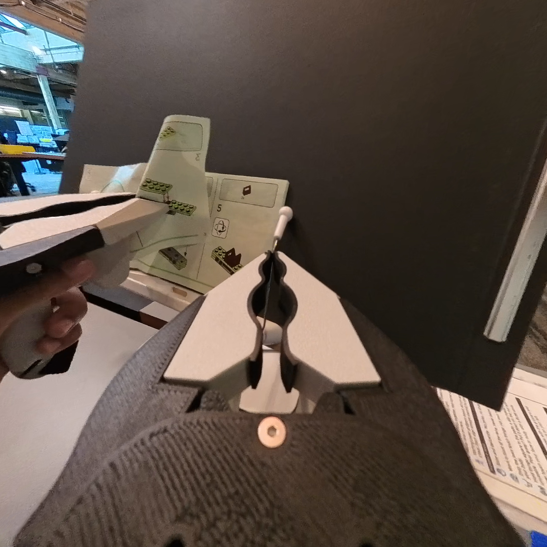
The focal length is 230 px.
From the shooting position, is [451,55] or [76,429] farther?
[76,429]

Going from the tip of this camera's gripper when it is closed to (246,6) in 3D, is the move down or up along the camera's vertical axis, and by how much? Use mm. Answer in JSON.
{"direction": "up", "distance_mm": 198}

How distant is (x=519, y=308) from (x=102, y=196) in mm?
264

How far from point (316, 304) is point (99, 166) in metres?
0.29

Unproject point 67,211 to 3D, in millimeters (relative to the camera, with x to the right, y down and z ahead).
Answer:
(-137, -41, 153)

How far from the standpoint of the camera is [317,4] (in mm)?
161

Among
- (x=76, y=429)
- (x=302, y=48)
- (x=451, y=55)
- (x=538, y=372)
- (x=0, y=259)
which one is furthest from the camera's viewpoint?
(x=538, y=372)

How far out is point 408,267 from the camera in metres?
0.14

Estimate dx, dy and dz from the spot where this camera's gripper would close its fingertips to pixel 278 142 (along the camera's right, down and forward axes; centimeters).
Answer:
(0.4, -8.5, 2.1)

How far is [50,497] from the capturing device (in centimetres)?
4.4

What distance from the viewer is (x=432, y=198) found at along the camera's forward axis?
0.443 feet

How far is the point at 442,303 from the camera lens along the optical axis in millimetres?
134

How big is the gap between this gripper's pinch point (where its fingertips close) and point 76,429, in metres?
0.27

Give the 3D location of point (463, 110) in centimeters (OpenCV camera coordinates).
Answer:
(10.6, -9.1, 12.8)

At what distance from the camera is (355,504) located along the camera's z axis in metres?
0.04

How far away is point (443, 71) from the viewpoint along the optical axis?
13.2 cm

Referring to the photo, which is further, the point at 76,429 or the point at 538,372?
the point at 538,372

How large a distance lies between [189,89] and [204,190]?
0.10m

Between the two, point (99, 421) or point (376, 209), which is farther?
point (376, 209)

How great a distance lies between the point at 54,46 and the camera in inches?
186.69

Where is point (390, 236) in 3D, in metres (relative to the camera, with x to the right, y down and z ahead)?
(0.074, -0.023, 0.144)

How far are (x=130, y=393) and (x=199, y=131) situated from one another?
0.18 m

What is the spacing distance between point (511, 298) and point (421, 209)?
65mm

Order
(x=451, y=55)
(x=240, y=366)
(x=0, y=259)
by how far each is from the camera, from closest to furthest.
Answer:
(x=240, y=366) → (x=0, y=259) → (x=451, y=55)

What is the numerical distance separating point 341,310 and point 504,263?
0.10m

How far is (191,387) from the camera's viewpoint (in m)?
0.06

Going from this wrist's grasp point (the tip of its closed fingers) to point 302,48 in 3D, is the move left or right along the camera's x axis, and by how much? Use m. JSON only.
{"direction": "right", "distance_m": 0.021}
